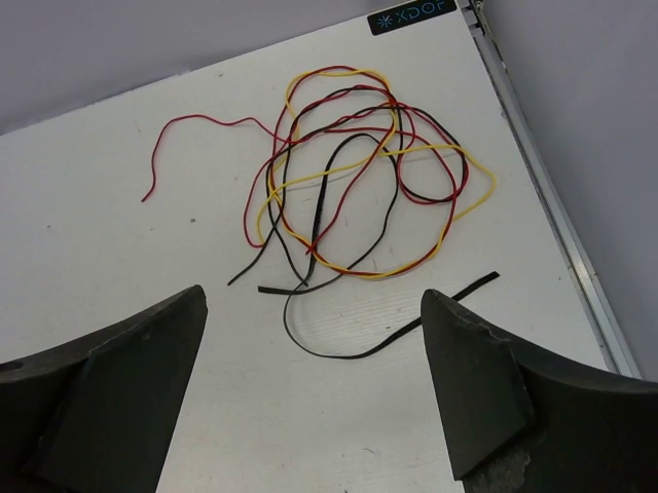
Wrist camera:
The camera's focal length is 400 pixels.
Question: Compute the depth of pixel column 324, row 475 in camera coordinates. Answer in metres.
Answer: 0.399 m.

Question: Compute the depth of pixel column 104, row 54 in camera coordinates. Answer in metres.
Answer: 0.508 m.

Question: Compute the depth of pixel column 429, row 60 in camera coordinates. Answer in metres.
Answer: 0.492 m.

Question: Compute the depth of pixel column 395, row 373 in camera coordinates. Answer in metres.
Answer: 0.410 m.

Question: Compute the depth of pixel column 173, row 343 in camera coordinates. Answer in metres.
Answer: 0.117 m.

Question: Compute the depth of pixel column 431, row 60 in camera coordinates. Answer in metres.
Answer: 0.491 m.

